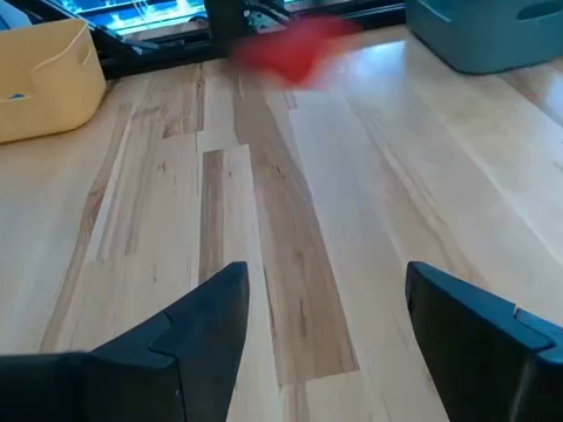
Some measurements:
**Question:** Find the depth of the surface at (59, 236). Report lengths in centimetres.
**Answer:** 30.9

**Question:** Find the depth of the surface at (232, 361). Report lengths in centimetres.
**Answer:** 8.9

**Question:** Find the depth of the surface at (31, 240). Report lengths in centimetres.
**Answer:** 31.0

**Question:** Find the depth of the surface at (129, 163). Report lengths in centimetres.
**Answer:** 36.9

